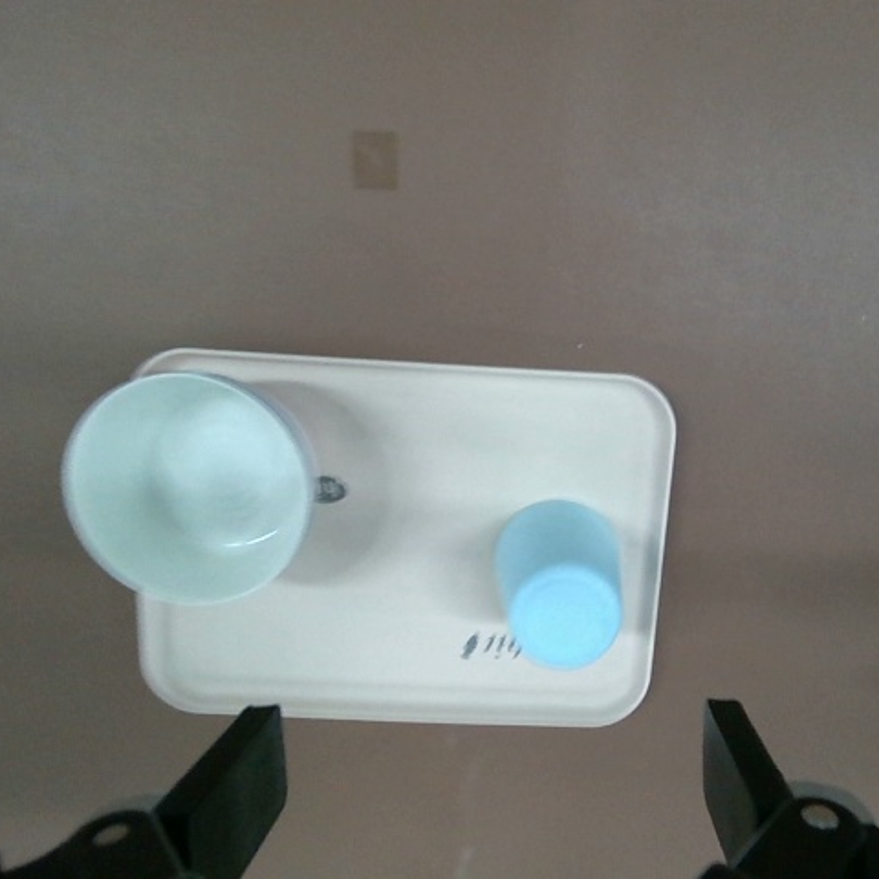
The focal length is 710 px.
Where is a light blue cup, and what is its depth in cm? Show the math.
Position in the image: (559, 572)
Edges: (500, 588), (618, 581)
Apparent size = √((618 − 500)² + (588 − 581)²) = 118 px
Physical size ≈ 6.0 cm
Distance from the camera = focal length × physical size / apparent size = 710 × 6.0 / 118 = 36.1 cm
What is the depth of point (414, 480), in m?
0.412
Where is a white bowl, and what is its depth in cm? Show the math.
Position in the image: (189, 471)
Edges: (188, 374), (188, 603)
Apparent size = 603 − 374 = 229 px
Physical size ≈ 11.9 cm
Distance from the camera = focal length × physical size / apparent size = 710 × 11.9 / 229 = 36.9 cm
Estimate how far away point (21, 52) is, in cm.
35.7
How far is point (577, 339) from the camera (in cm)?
40.0
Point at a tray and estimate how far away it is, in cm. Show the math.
Position in the image: (379, 627)
Edges: (393, 720), (408, 363)
Apparent size = √((408 − 393)² + (720 − 363)²) = 357 px
Physical size ≈ 22.2 cm
Distance from the camera = focal length × physical size / apparent size = 710 × 22.2 / 357 = 44.2 cm
